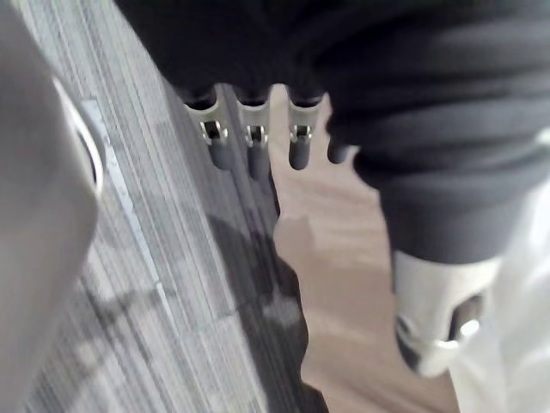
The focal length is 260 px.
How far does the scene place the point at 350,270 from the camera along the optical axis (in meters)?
0.413

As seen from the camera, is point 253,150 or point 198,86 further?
point 253,150

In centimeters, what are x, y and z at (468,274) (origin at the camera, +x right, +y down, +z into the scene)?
(6.1, 2.0, 8.5)

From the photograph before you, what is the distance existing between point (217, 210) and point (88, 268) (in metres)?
0.259

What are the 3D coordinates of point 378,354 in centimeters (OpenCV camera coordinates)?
(14.6, 21.3, 39.7)

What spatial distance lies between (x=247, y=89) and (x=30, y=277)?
158 millimetres

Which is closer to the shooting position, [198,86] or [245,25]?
[245,25]

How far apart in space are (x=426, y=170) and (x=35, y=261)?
19.7 cm

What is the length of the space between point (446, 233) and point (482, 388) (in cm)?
30.6

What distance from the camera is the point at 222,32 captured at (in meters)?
0.069

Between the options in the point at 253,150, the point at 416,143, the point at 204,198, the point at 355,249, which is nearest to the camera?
the point at 416,143

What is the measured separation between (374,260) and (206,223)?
1.204ft

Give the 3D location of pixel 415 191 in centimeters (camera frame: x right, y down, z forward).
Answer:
(3.9, -0.7, 7.7)

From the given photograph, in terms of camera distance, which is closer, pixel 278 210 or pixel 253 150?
pixel 253 150

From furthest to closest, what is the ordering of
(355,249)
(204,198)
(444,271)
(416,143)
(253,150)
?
(204,198) > (355,249) > (253,150) > (444,271) > (416,143)

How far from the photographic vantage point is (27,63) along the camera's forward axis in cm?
14.9

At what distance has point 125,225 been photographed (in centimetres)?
50.2

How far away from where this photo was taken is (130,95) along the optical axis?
52.9 cm

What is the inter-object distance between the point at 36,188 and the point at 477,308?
221 millimetres

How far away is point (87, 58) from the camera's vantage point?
0.500 meters

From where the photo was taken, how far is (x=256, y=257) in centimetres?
62.5

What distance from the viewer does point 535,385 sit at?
0.216m

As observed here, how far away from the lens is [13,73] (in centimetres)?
13.4
